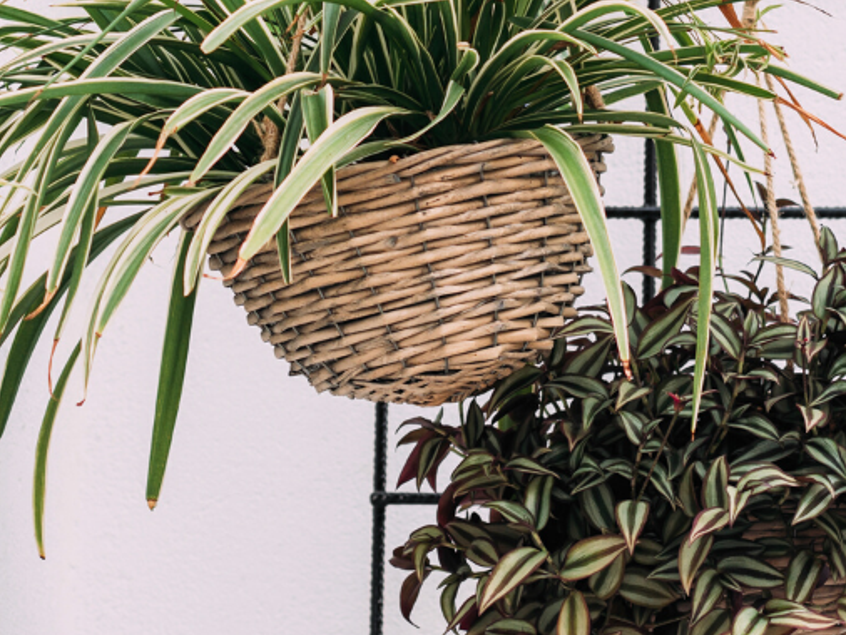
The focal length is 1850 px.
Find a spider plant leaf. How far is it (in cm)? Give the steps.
Location: (704, 274)
Endpoints: (694, 425), (704, 151)
Apparent size = sqrt((704 - 694)^2 + (425 - 151)^2) = 274 px
True size ≈ 15.8 cm
Depth = focal length * true size / apparent size = 1850 * 15.8 / 274 = 106.7 cm
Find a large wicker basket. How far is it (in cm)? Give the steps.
Location: (420, 273)
Endpoints: (249, 316), (580, 229)
Apparent size = sqrt((580 - 249)^2 + (316 - 229)^2) = 342 px
True size ≈ 20.4 cm
Depth = focal length * true size / apparent size = 1850 * 20.4 / 342 = 110.4 cm
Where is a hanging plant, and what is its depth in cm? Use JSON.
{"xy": [306, 117], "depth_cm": 105.6}
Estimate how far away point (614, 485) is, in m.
1.21
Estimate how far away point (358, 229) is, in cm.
108.5
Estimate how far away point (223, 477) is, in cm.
158.5
